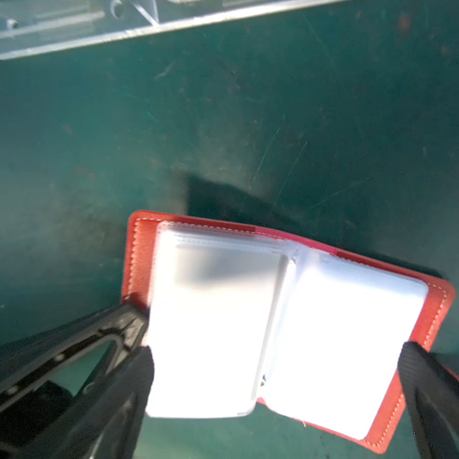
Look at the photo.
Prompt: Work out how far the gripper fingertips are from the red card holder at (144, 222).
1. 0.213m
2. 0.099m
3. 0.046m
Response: 2

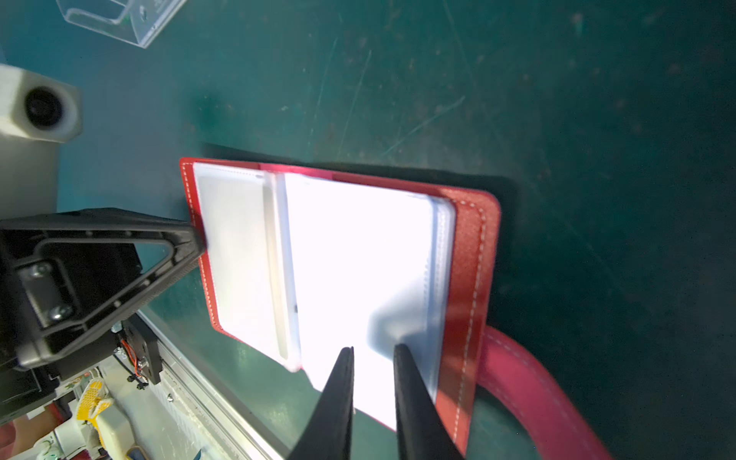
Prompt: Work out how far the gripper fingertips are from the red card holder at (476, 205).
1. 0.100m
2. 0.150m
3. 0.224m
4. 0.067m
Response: 4

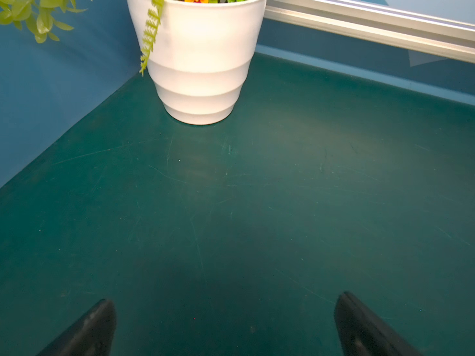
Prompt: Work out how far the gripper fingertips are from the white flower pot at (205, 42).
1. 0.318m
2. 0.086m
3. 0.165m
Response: 3

